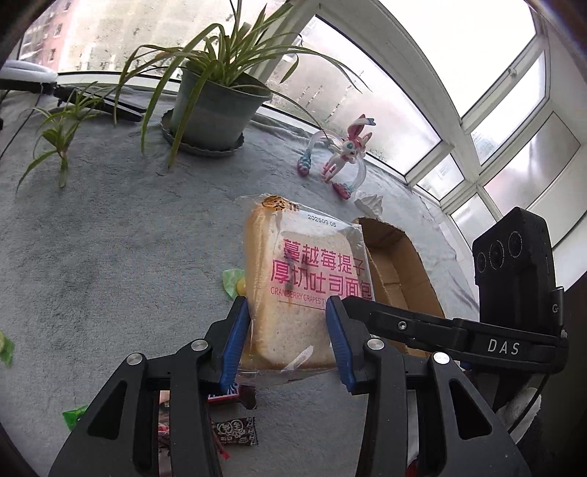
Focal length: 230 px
Please compute the straight-line distance between the spot at [350, 293] and the grey fleece cover at [121, 250]. A rough figure will do.
Answer: 20 centimeters.
Looking at this photo, would you say the spot at [277, 114] is nearer to the camera than the grey fleece cover at [121, 250]? Return a boolean.
Answer: False
For the spot at [350, 293] and the spot at [366, 122], whose distance to the camera is larger?
Answer: The spot at [366, 122].
Measure the spot at [451, 258] to the spot at [343, 175], straight line. A rough figure will do.
Answer: 66 centimeters.
What's the camera depth reading for the spot at [451, 258]? A rough figure will do.
Answer: 80 centimeters.
For my depth test, please say which of the spot at [401, 355] and the spot at [265, 207] is the farther object.
Answer: The spot at [265, 207].
What depth would a depth sensor at the camera report for the spot at [343, 175]? A rough figure will do.
Answer: 57 centimeters.
Quick check: how far is the spot at [265, 207] from the spot at [366, 122]? A rough figure will do.
Answer: 37 centimeters.
